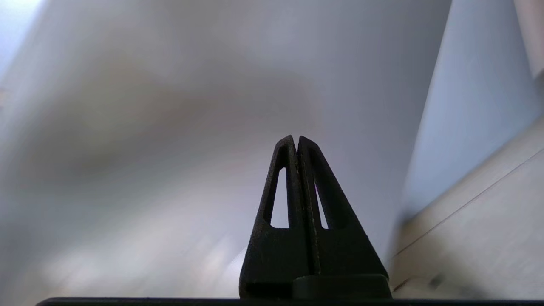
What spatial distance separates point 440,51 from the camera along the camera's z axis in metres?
0.555

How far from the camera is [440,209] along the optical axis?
1040 mm

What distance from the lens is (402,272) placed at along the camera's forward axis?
108.5 cm

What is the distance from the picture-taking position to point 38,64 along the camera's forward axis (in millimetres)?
369

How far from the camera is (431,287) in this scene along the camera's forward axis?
39.14 inches
